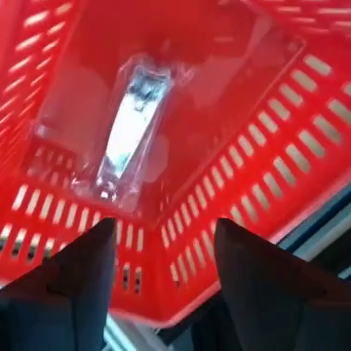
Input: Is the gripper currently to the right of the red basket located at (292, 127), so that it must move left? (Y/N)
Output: N.
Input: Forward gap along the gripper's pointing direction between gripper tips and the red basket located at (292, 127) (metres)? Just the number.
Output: 0.029
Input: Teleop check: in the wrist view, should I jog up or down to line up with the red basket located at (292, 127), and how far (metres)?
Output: up by 0.030
